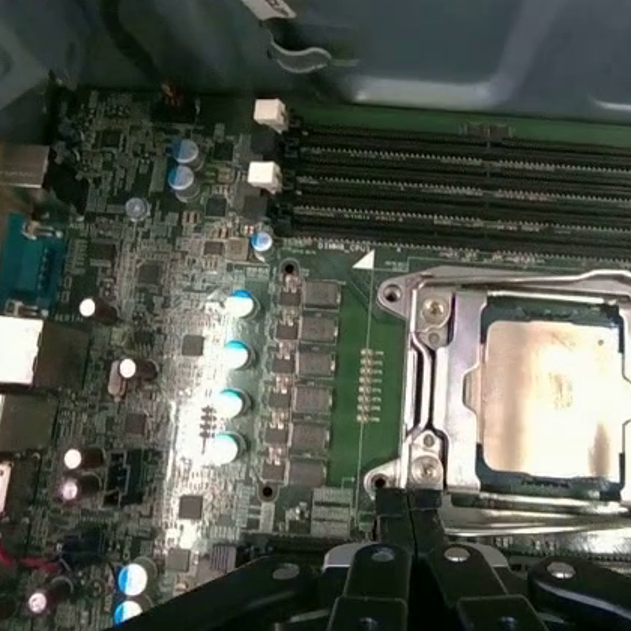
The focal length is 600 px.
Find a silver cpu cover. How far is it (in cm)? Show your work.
Position in the image: (546, 383)
Edges: (542, 533), (544, 276)
Size in pixels = √((544 − 542)² + (533 − 276)²) = 257 px
Actual size ≈ 7.4 cm
Distance from the camera = focal length × actual size ÷ size in pixels = 600 × 7.4 ÷ 257 = 17.3 cm
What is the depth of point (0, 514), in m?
0.154
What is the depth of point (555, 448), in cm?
16.6
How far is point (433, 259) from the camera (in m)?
0.185
